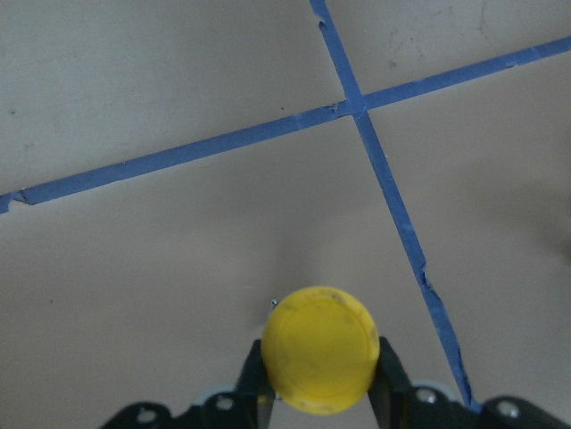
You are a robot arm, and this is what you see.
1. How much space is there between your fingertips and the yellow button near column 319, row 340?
I estimate 30 millimeters.
